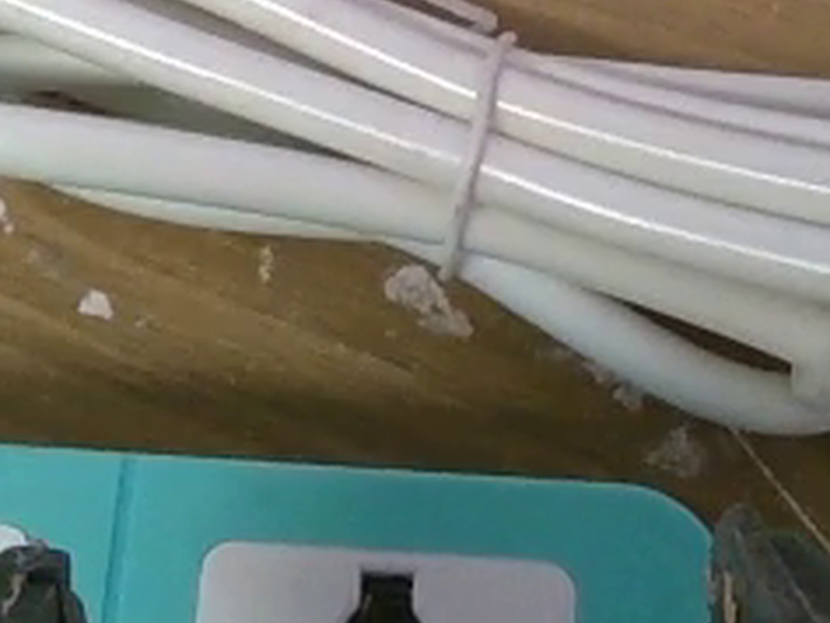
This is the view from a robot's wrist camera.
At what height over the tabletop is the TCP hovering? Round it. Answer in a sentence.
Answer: The tips are 6 centimeters up.
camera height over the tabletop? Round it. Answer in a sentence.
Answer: It's 16 centimeters up.
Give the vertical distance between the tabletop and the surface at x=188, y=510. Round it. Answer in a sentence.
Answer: Its height is 3 centimeters.
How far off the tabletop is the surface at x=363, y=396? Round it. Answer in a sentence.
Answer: It's 0 centimeters up.
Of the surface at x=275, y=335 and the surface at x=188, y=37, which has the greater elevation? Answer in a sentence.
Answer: It's the surface at x=188, y=37.
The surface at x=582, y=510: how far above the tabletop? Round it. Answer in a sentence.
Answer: It's 3 centimeters up.
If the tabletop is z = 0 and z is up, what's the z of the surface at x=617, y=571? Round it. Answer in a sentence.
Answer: It's 3 centimeters up.
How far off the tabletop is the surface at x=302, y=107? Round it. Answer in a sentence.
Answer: Its height is 3 centimeters.
